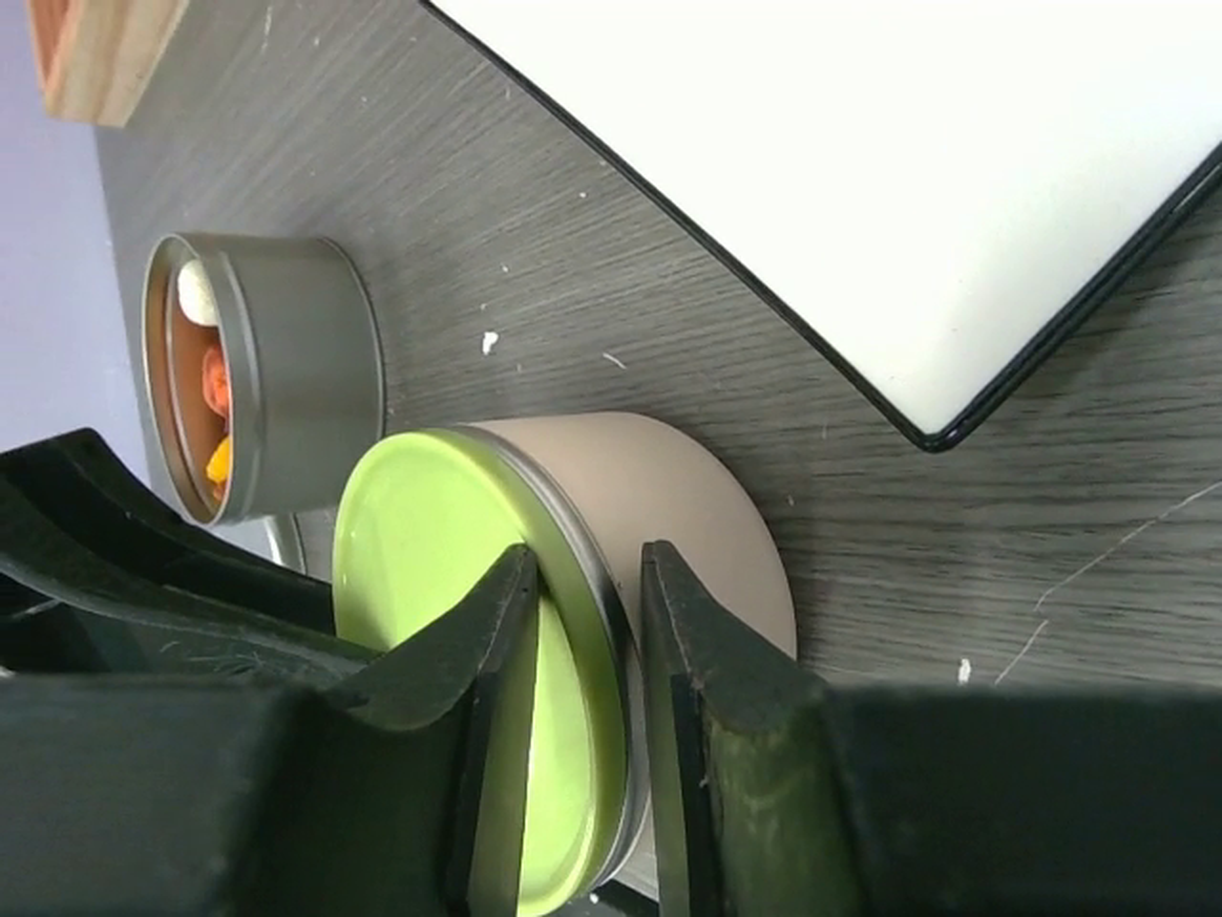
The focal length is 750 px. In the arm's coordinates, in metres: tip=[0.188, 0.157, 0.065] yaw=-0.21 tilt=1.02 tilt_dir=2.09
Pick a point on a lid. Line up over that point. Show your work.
Lid: at (434, 507)
Spot straight below the gripper: (589, 556)
Error right in the image ≈ -0.043 m
Error up in the image ≈ 0.004 m
Image right, in the arm's axes = (cos(yaw), sin(yaw)) = (cos(-0.21), sin(-0.21)) = (0.978, -0.208)
Image up, in the arm's axes = (-sin(yaw), cos(yaw)) = (0.208, 0.978)
Move = error right × image right + error up × image up = -0.043 × (0.978, -0.208) + 0.004 × (0.208, 0.978) = (-0.041, 0.013) m
Goal = tip + move = (0.188, 0.157) + (-0.041, 0.013) = (0.147, 0.170) m
Distance to move = √((-0.041)² + 0.013²) = 0.043 m
Lined up before moving (within 0.02 m)? 0.043 ≥ 0.02, so no
